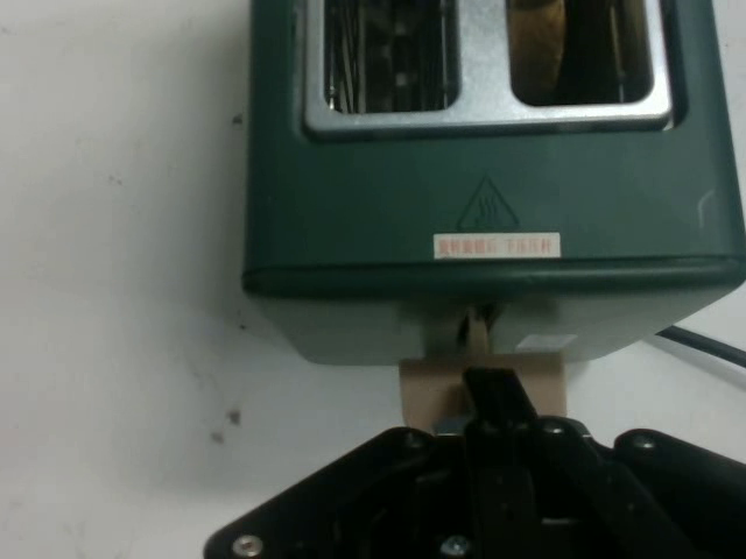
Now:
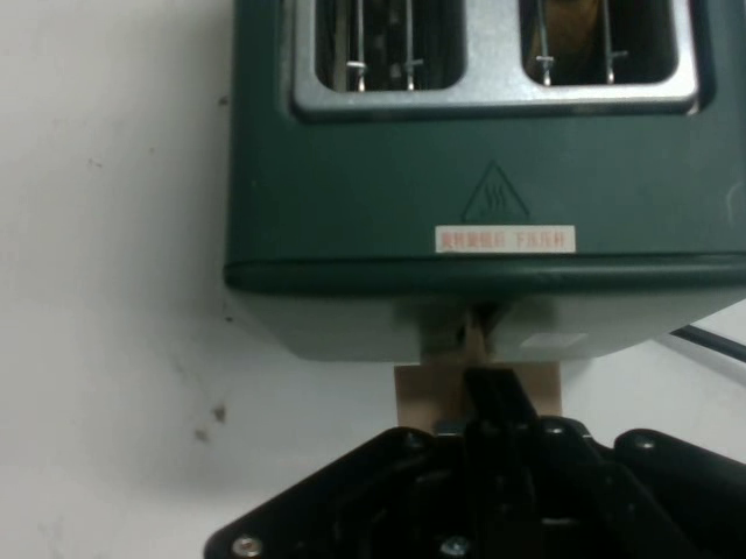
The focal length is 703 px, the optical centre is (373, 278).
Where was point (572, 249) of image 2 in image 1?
[558, 254]
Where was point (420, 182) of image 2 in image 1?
[419, 194]
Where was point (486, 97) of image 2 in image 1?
[479, 117]
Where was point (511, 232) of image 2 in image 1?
[502, 239]
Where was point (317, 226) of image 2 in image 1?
[327, 235]
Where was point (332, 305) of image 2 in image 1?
[341, 308]
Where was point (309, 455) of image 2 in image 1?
[320, 456]
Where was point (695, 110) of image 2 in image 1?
[670, 126]
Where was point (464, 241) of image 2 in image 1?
[460, 248]
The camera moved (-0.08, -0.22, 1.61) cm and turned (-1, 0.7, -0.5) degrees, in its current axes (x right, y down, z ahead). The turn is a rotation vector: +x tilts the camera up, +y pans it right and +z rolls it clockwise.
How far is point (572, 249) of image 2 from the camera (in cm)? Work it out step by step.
Match in image 1: (558, 254)
Lens distortion: small
With the camera's turn undone = (558, 254) rotated by (1, -0.7, 0.5) degrees = (549, 243)
Shift in x = 549 - 572 = -23 px
Pixels from centre = 549 - 373 = 176 px
Depth = (focal length * move right - pixels from centre * move ahead) / shift = (703 * (-0.08) - 176 * 1.61) / (-23) = (-56.24 - 283.36) / (-23) = -339.6 / (-23) = 14.8 cm
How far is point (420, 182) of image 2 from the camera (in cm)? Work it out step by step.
Match in image 1: (419, 194)
Lens distortion: small
With the camera's turn undone = (419, 194) rotated by (1, -0.7, 0.5) degrees = (411, 182)
Shift in x = 411 - 420 = -9 px, too small to triangulate
Depth: about 15.9 cm
